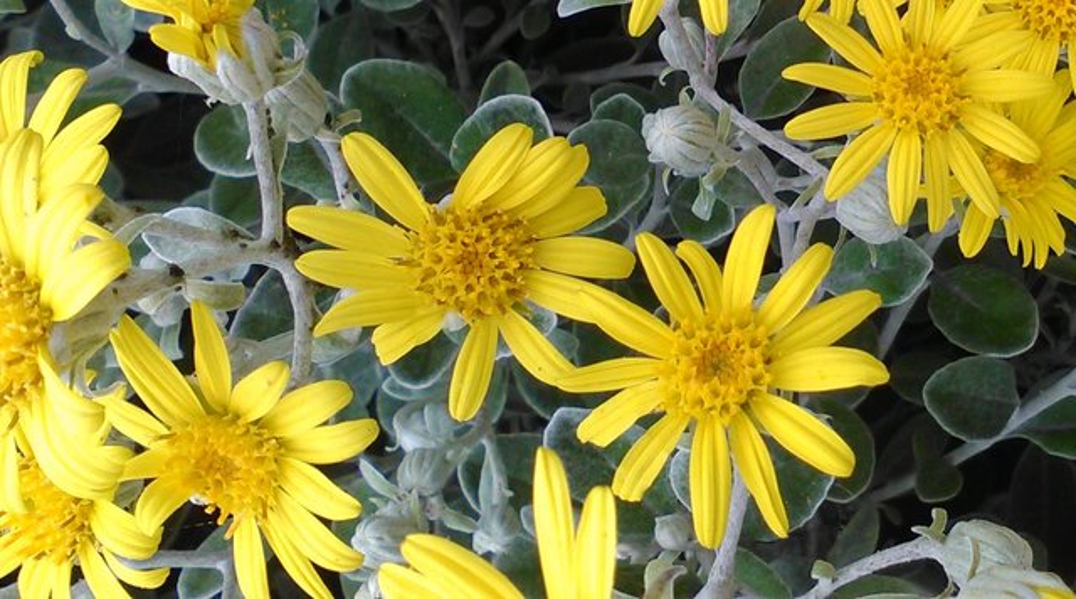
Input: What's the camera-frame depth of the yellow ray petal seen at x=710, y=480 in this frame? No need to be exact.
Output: 16 cm
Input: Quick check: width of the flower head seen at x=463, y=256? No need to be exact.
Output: 3 cm
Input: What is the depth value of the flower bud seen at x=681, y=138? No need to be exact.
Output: 17 cm
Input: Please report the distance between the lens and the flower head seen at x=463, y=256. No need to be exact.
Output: 17 cm
